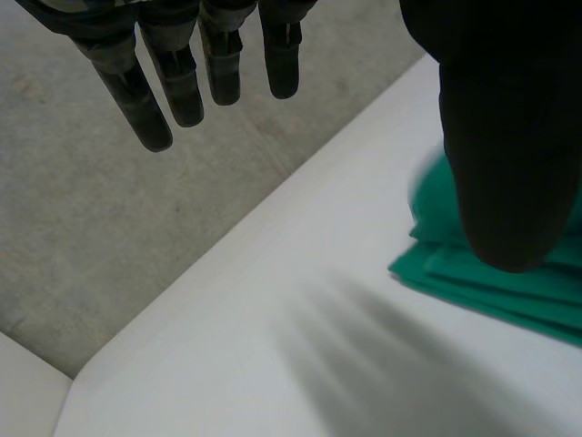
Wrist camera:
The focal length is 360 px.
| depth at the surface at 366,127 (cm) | 66.7 |
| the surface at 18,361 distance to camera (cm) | 58.2 |
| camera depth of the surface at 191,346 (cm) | 45.2 |
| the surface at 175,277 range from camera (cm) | 70.0 |
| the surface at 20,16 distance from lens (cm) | 54.8 |
